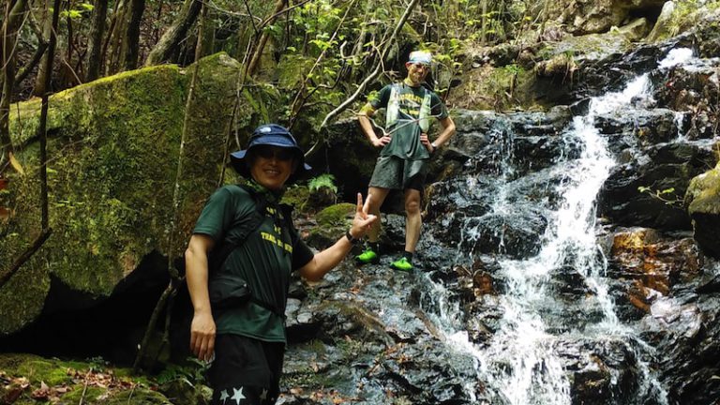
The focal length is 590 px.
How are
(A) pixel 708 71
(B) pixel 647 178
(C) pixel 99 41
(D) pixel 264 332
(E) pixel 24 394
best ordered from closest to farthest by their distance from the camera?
(D) pixel 264 332, (E) pixel 24 394, (C) pixel 99 41, (B) pixel 647 178, (A) pixel 708 71

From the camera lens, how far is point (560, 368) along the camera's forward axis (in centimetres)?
590

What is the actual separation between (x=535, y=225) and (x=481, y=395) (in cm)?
397

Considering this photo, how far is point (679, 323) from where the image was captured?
6492mm

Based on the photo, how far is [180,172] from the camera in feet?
14.5

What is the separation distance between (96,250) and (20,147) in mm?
916

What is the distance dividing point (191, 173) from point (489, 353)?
3579 millimetres

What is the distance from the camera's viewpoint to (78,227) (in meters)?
4.48

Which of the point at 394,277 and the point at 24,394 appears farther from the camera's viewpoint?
the point at 394,277

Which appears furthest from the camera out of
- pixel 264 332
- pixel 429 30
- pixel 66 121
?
pixel 429 30

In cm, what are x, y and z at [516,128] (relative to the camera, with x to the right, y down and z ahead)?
(296, -139, 1117)

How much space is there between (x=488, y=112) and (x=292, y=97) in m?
5.14

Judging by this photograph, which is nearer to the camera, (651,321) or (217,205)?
(217,205)

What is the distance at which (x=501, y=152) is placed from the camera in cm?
1071

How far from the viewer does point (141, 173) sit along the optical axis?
4.86 m

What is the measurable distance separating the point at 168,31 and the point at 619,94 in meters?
9.90

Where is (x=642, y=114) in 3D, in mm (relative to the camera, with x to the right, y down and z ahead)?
(5119, -1587, 10688)

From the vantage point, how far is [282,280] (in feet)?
10.0

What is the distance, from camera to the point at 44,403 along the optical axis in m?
3.65

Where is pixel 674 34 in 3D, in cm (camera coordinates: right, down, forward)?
(760, -407, 1427)

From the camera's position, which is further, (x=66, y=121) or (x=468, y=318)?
(x=468, y=318)

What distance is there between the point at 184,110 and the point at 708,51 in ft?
39.1

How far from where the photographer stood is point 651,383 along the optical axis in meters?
5.94
